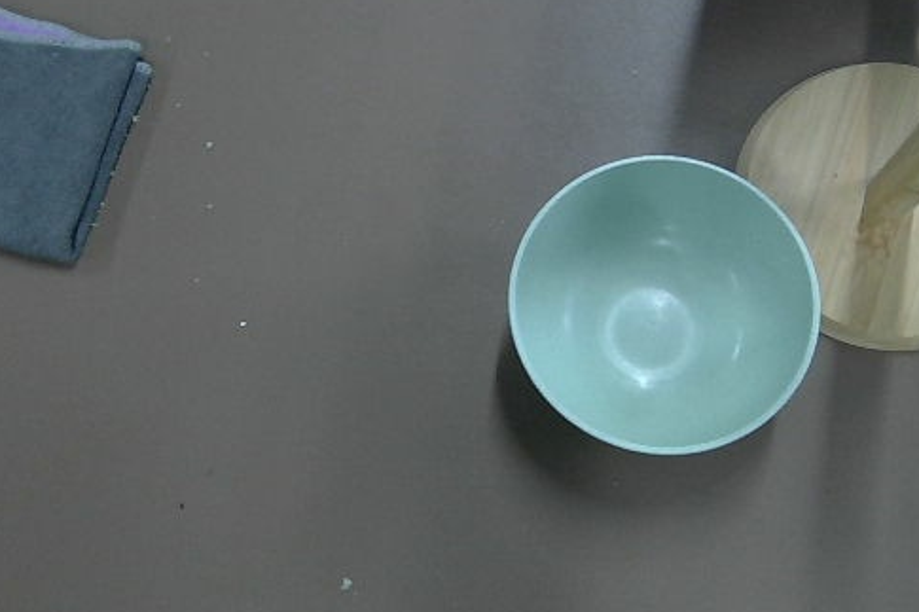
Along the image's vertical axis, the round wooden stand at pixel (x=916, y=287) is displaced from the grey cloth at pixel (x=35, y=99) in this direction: down.
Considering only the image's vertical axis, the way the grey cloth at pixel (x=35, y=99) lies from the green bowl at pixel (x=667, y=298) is up.
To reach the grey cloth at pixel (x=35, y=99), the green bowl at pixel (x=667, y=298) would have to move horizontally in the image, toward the left.
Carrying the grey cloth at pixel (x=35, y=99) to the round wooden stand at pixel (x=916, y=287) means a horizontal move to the right in the frame.
